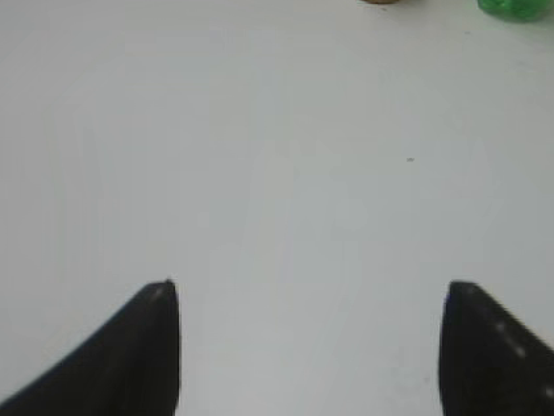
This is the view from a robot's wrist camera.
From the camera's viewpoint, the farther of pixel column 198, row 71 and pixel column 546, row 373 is pixel column 198, row 71.
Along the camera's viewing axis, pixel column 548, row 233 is thirty-nine centimetres out.
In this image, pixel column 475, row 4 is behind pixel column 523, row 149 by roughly eight centimetres.
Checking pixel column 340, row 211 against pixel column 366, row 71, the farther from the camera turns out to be pixel column 366, row 71.
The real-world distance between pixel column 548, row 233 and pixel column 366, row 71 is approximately seventeen centimetres.
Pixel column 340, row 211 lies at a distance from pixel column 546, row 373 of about thirty-one centimetres.
